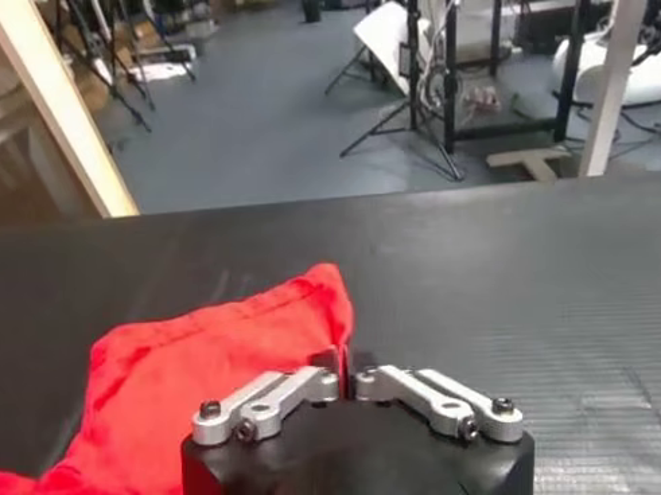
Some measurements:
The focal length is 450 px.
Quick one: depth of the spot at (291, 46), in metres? About 4.22 metres.
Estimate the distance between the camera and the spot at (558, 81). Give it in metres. About 2.35 metres.
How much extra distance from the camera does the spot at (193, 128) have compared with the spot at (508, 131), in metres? About 0.82 metres.
